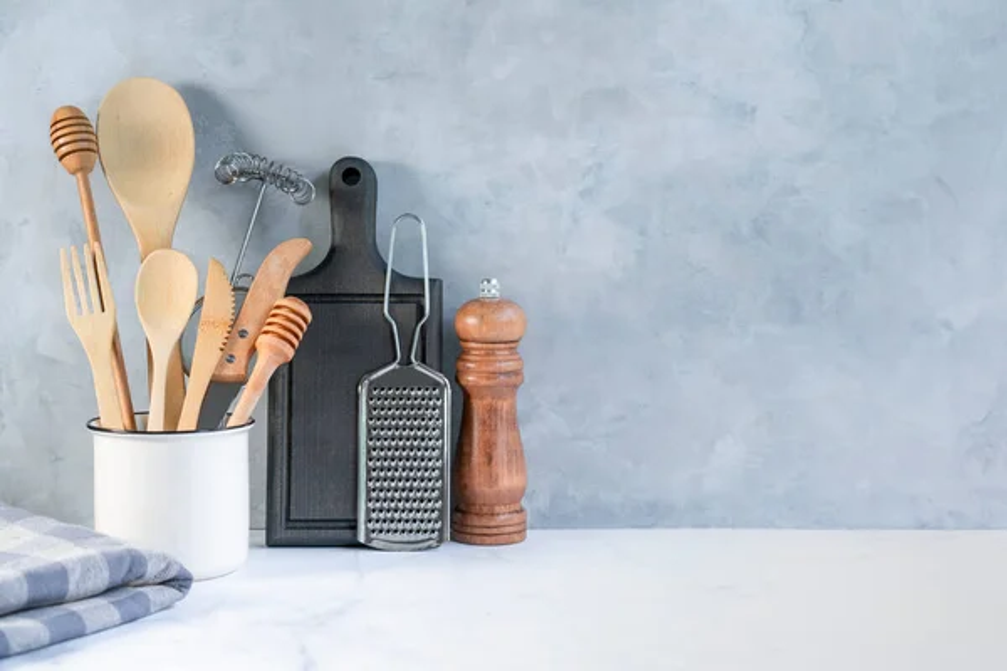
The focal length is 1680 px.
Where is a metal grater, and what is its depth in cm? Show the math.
Pixel: (405, 442)
Edges: (401, 549), (408, 213)
Apparent span = sqrt((408 - 401)^2 + (549 - 213)^2) = 336 px
Actual span ≈ 26.1 cm
Distance from the camera = focal length * actual span / apparent span = 1680 * 26.1 / 336 = 130.5 cm
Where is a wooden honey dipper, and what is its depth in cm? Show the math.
Pixel: (79, 166)
Edges: (66, 106), (130, 428)
Apparent span = sqrt((130 - 66)^2 + (428 - 106)^2) = 328 px
Actual span ≈ 25.2 cm
Distance from the camera = focal length * actual span / apparent span = 1680 * 25.2 / 328 = 129.1 cm
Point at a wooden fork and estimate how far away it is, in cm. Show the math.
Pixel: (94, 324)
Edges: (74, 247), (113, 428)
Apparent span = sqrt((113 - 74)^2 + (428 - 247)^2) = 185 px
Actual span ≈ 13.6 cm
Distance from the camera = focal length * actual span / apparent span = 1680 * 13.6 / 185 = 123.5 cm
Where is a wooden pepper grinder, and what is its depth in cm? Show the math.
Pixel: (489, 421)
Edges: (489, 280), (489, 542)
Apparent span = 542 - 280 = 262 px
Actual span ≈ 20.5 cm
Distance from the camera = focal length * actual span / apparent span = 1680 * 20.5 / 262 = 131.5 cm
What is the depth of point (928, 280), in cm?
138.2
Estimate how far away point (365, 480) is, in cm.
129.9
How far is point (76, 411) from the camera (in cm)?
135.5
